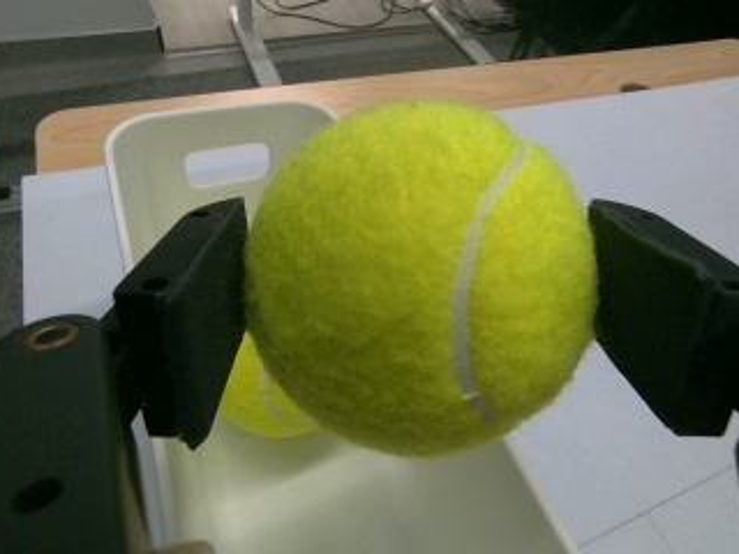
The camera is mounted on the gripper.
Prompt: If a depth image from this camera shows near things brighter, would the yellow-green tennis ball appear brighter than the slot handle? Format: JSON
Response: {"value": "yes"}

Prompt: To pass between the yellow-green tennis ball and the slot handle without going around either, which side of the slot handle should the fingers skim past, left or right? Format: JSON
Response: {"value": "right"}

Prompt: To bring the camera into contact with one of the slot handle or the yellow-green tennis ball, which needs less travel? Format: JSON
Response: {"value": "the yellow-green tennis ball"}

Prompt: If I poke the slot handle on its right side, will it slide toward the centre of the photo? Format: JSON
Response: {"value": "no"}

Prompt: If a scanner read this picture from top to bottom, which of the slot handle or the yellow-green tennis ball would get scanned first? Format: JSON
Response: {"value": "the slot handle"}

